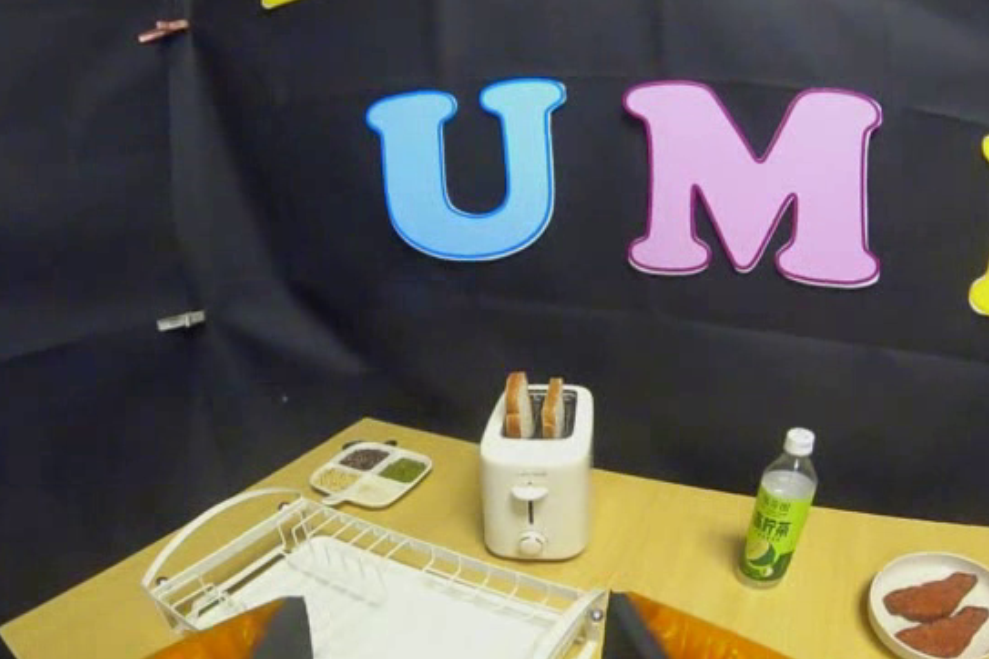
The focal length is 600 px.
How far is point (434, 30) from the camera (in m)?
0.757
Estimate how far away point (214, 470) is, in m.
1.135
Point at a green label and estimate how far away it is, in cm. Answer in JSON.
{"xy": [780, 512], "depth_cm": 53.2}
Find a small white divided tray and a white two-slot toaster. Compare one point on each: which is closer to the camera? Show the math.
Small white divided tray: pixel (370, 474), depth: about 85.0 cm
White two-slot toaster: pixel (536, 481), depth: about 61.3 cm
Compare the depths: 61.3 < 85.0
Closer: white two-slot toaster
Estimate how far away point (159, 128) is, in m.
0.961
